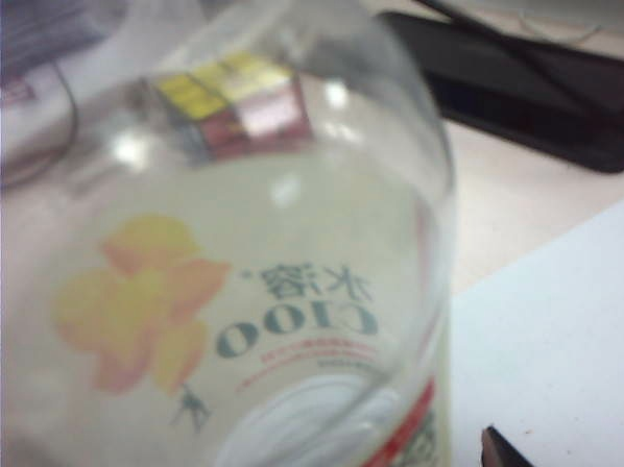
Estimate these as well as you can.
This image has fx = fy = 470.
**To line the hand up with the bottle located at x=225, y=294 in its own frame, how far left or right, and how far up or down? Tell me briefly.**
It's 0.041m left and 0.039m down in the gripper's frame.

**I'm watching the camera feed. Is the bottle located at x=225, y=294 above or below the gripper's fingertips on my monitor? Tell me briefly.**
The bottle located at x=225, y=294 appears above the gripper's fingertips in the picture.

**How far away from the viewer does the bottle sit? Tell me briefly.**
The depth is 0.200m.

